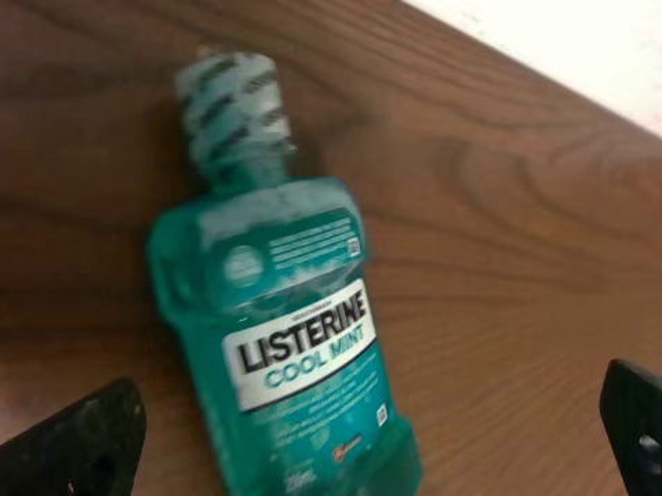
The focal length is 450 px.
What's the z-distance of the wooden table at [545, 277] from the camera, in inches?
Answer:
11.8
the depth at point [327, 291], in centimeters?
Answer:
13.7
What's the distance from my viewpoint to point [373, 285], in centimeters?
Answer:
20.2
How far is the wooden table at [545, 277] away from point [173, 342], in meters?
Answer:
0.250
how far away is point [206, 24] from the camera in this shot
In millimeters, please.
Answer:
157
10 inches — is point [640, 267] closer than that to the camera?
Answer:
No
